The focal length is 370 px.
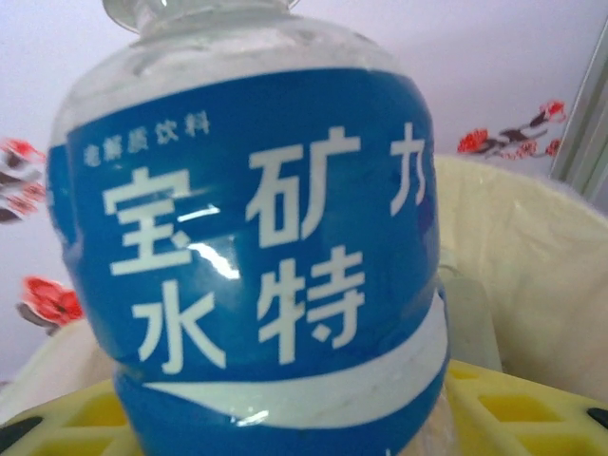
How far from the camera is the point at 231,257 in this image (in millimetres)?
51

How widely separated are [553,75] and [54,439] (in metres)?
0.404

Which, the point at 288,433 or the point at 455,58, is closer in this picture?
the point at 288,433

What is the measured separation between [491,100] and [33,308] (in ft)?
1.792

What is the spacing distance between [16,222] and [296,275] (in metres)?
0.413

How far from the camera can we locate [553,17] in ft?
0.946

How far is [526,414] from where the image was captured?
62 millimetres

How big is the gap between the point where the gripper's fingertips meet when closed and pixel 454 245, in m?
0.222

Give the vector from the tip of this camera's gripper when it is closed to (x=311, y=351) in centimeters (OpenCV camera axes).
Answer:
(-0.1, -1.9, -3.9)

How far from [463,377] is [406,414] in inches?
0.84

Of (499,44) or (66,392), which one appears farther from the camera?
(66,392)

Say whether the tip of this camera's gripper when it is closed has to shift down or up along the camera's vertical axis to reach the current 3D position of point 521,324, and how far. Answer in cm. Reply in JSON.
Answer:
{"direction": "down", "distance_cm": 3.2}

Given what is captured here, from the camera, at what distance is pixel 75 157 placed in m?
0.054

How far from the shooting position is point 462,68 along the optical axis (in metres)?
0.308

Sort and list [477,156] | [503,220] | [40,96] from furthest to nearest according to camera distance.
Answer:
1. [477,156]
2. [40,96]
3. [503,220]

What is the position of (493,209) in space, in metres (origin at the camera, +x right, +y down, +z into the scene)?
(0.121, -0.013, 0.239)

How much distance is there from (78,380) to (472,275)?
40.8 cm

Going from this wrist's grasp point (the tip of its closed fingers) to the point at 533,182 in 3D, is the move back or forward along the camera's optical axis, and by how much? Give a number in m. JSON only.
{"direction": "forward", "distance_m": 0.116}

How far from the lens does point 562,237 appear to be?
0.672ft

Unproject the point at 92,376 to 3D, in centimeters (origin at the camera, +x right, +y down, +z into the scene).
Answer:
(-22.9, 15.8, 39.2)

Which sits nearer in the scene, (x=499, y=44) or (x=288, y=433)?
(x=288, y=433)

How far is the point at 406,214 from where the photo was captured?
0.061m

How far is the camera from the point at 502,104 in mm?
336

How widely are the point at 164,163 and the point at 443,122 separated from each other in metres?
0.337

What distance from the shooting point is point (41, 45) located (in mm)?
261

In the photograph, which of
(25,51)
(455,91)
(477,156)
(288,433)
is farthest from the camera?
(477,156)

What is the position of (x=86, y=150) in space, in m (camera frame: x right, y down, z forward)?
(-0.032, -0.011, 0.053)
